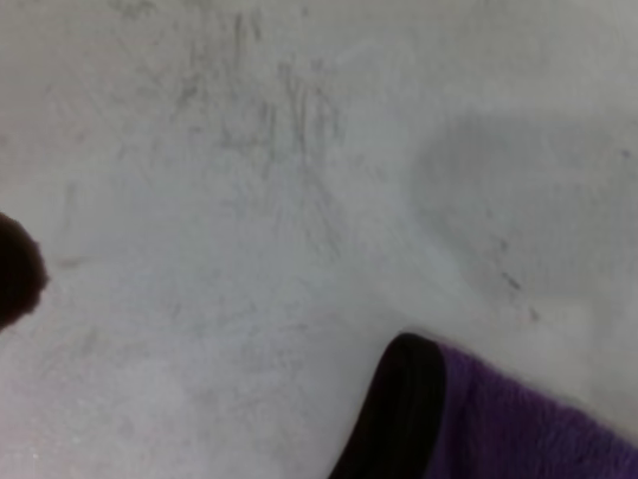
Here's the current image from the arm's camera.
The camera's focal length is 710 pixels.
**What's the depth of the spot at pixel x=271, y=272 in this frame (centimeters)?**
Approx. 18.7 cm.

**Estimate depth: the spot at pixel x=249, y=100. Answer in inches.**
Approx. 7.6 in.

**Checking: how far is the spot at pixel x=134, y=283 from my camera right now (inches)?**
Approx. 7.2 in.

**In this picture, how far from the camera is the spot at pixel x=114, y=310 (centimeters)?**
Approx. 18.1 cm.

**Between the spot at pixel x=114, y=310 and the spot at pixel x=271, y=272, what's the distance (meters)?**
Approx. 0.041 m.

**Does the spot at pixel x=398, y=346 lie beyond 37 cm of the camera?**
No.

